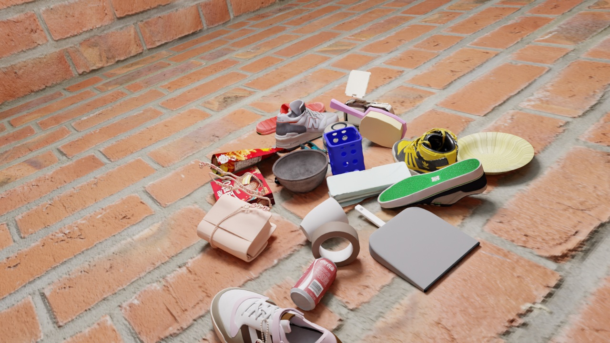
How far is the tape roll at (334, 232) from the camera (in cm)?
86.0
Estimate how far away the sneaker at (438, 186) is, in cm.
96.5
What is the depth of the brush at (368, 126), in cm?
121.8
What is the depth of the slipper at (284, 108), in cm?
147.1
